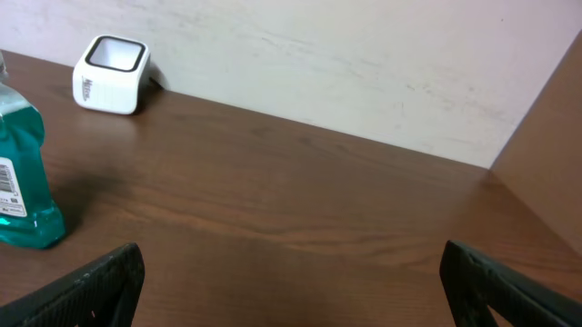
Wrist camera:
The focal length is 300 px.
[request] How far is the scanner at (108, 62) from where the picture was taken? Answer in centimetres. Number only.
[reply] 44.8
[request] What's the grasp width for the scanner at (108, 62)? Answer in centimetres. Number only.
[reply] 7.2
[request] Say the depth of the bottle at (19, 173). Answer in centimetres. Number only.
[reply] 20.0
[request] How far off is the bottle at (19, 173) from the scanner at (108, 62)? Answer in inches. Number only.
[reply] 12.2
